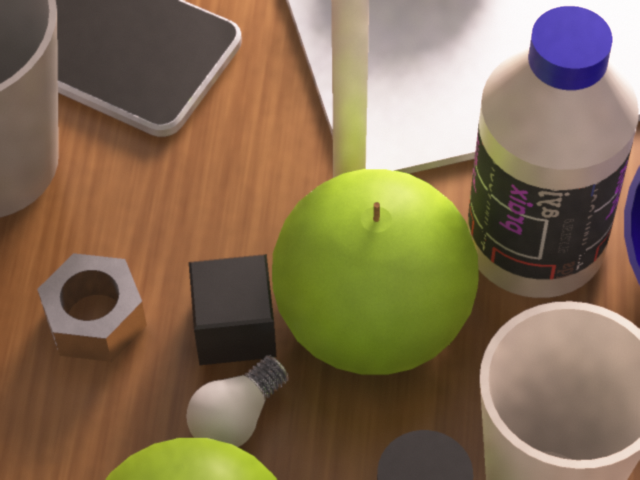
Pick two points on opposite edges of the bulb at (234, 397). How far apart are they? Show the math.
True span ≈ 2.3 cm
Edges: (211, 382), (259, 414)
Span in the image = √((259 - 211)² + (414 - 382)²) = 58 px
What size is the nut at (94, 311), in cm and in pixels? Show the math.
True span ≈ 4.8 cm
Edges: (73, 253), (112, 360)
Span in the image = √((112 - 73)² + (360 - 253)²) = 114 px
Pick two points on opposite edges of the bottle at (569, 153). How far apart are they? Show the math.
True span ≈ 6.0 cm
Edges: (476, 140), (627, 162)
Span in the image = √((627 - 476)² + (162 - 140)²) = 153 px
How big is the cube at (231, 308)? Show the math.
True span ≈ 4.3 cm
Edges: (227, 258), (237, 361)
Span in the image = √((237 - 227)² + (361 - 258)²) = 103 px
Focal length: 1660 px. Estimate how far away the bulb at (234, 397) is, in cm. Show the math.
Distance = focal length × true span / span in the image = 1660 × 2.3 / 58 = 65.8 cm
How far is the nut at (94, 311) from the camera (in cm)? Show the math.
Distance = focal length × true span / span in the image = 1660 × 4.8 / 114 = 69.9 cm
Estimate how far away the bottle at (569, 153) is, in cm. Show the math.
Distance = focal length × true span / span in the image = 1660 × 6.0 / 153 = 65.1 cm
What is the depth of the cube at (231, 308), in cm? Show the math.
Distance = focal length × true span / span in the image = 1660 × 4.3 / 103 = 69.3 cm
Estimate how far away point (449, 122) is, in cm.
75.5
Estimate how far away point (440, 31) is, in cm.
78.4
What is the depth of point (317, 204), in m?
0.653
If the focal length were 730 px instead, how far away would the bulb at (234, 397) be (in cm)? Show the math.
Distance = focal length × true span / span in the image = 730 × 2.3 / 58 = 28.9 cm
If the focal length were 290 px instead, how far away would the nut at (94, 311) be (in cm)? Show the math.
Distance = focal length × true span / span in the image = 290 × 4.8 / 114 = 12.2 cm
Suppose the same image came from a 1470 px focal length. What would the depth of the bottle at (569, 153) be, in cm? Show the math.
Distance = focal length × true span / span in the image = 1470 × 6.0 / 153 = 57.6 cm
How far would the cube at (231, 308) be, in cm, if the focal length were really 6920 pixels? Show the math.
Distance = focal length × true span / span in the image = 6920 × 4.3 / 103 = 288.9 cm
